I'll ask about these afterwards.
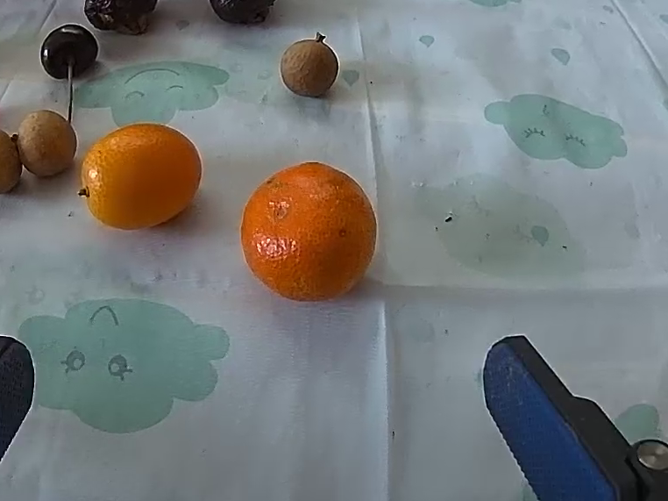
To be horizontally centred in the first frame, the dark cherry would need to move right.
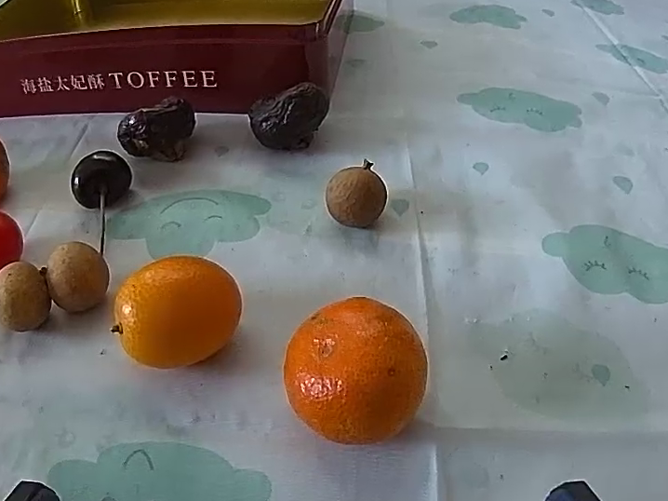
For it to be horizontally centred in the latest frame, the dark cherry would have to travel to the right.
